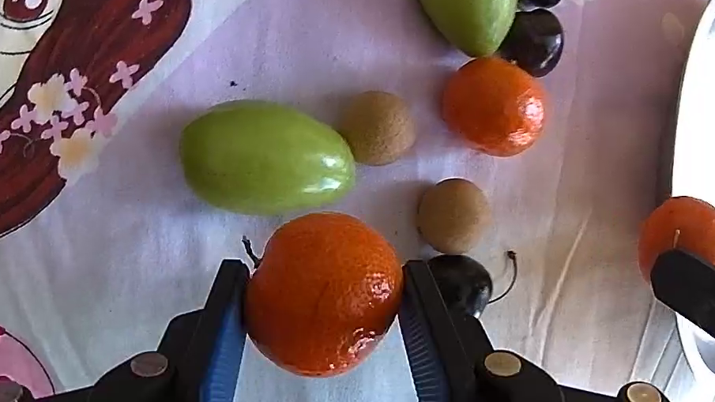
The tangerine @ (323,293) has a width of 3.4 centimetres.
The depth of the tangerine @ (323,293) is 10.1 centimetres.
